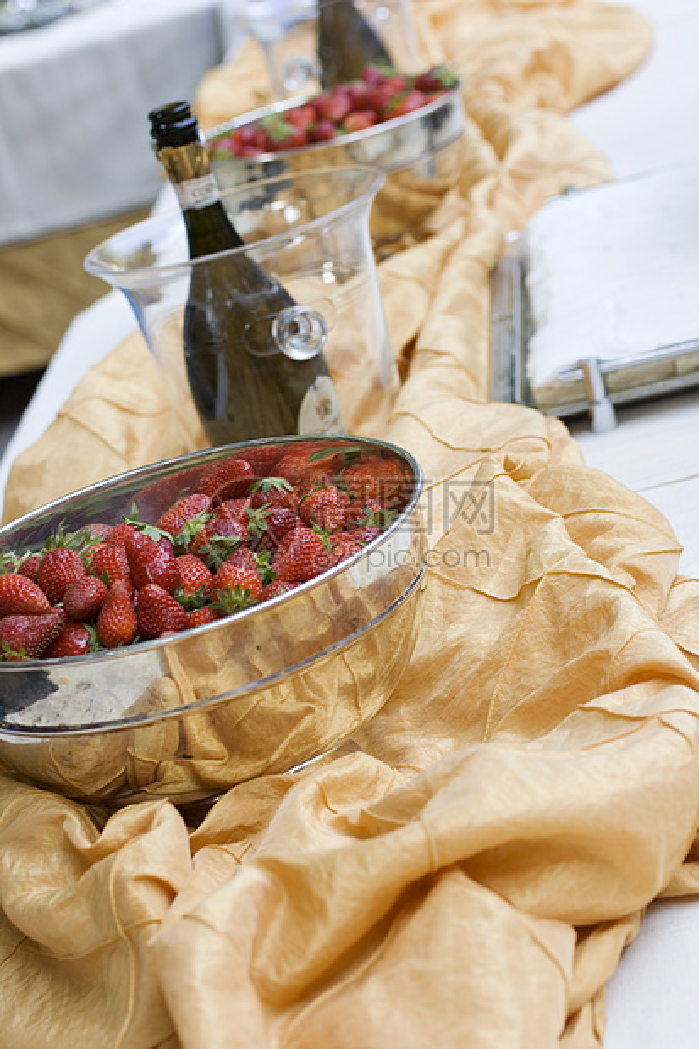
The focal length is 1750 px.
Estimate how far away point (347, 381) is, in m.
1.27
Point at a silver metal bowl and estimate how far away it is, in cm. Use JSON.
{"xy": [379, 146], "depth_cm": 152.5}
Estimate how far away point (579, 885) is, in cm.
86.5
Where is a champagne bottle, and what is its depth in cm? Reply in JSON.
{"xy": [241, 312], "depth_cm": 120.0}
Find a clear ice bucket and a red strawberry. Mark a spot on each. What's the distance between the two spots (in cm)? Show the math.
Clear ice bucket: at (298, 261), depth ~ 121.7 cm
Red strawberry: at (151, 562), depth ~ 96.5 cm
Gap across the image ~ 21.7 cm
Depth gap = 121.7 - 96.5 = 25.2 cm
Total distance = sqrt(gap across the image**2 + depth gap**2) = sqrt(21.7**2 + 25.2**2) = 33.3 cm
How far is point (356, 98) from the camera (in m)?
1.61
